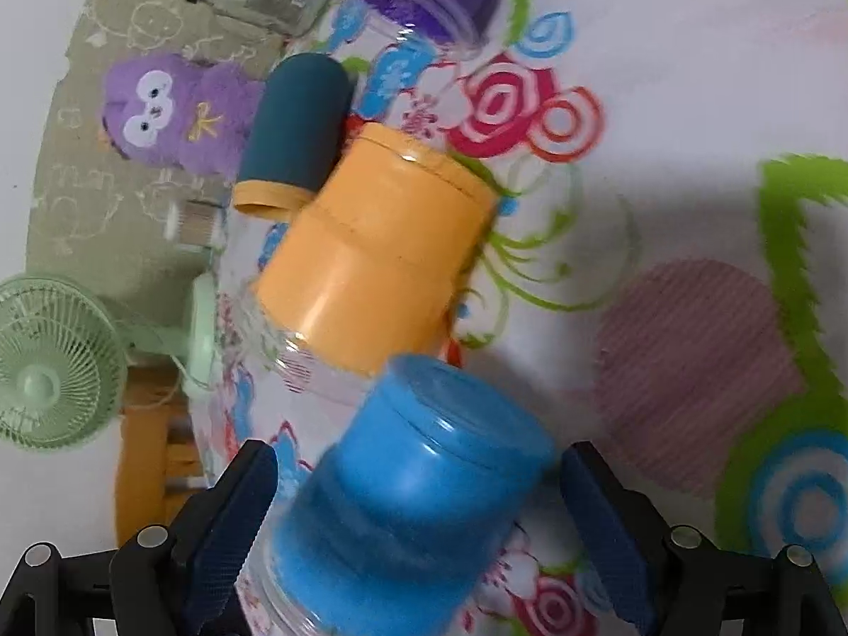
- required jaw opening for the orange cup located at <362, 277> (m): 0.06
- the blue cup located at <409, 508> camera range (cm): 10
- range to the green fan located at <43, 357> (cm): 33
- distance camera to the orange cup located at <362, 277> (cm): 12
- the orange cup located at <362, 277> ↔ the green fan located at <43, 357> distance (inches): 17
